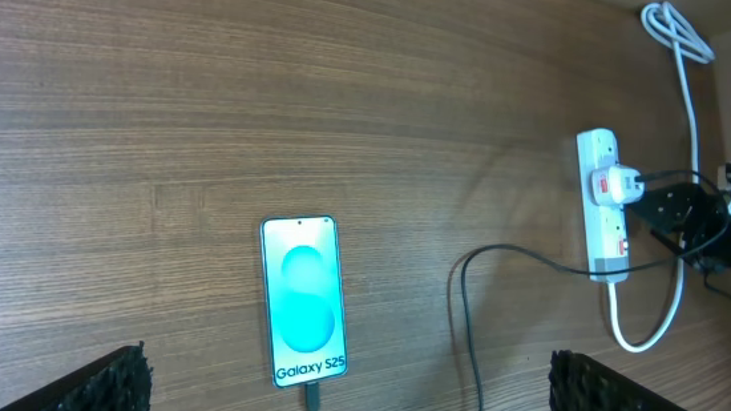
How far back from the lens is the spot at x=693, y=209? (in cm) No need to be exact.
Around 52 centimeters.
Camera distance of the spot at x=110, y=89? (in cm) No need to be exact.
34 centimeters, roughly.
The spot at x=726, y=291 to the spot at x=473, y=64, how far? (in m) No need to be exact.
Straight line: 0.64 meters.
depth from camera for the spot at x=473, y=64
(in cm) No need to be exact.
Maybe 53 centimeters.
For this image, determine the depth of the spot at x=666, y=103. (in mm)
Somewhere near 730 millimeters.
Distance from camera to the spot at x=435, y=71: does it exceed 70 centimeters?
no
